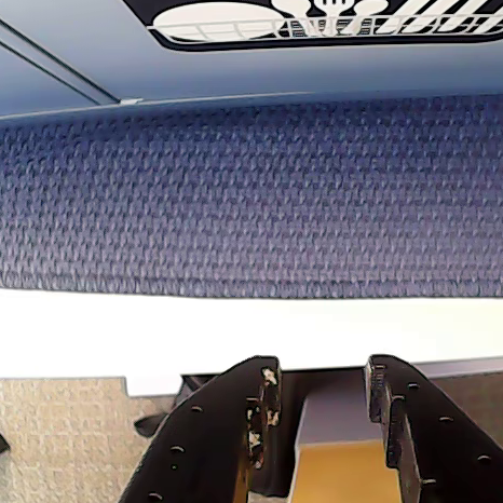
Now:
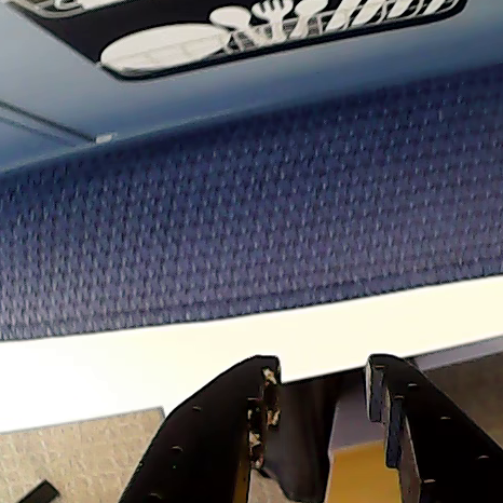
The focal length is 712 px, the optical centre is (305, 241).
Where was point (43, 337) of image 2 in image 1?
[33, 289]
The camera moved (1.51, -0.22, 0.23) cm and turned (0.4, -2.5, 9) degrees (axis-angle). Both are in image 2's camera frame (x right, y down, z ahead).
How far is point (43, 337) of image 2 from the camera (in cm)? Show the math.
In image 1: (33, 289)
Lens distortion: too large to triangulate
Depth: about 31.9 cm
